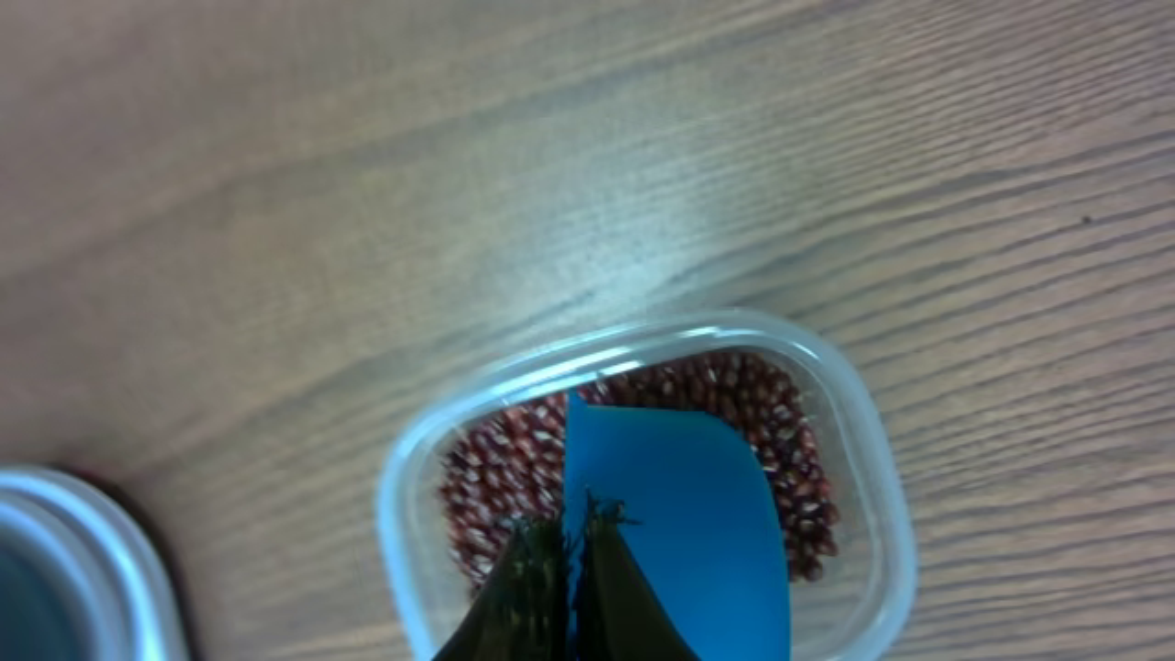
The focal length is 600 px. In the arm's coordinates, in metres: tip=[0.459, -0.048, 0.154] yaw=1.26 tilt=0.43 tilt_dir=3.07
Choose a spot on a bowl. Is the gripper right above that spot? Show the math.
Bowl: at (610, 351)
Where the gripper would land: (625, 405)
Gap right in the image ~ -0.002 m
Gap up in the image ~ 0.027 m
Image right, in the arm's axes = (cos(yaw), sin(yaw)) = (cos(1.26), sin(1.26)) = (0.306, 0.952)
Image up, in the arm's axes = (-sin(yaw), cos(yaw)) = (-0.952, 0.306)
Move = gap right * image right + gap up * image up = -0.002 * (0.306, 0.952) + 0.027 * (-0.952, 0.306) = (-0.026, 0.006) m
Target = tip + move = (0.459, -0.048) + (-0.026, 0.006) = (0.433, -0.042) m
Distance to move = sqrt((-0.026)**2 + 0.006**2) = 0.027 m
Lined up (within 0.02 m)? 0.027 >= 0.02, so no
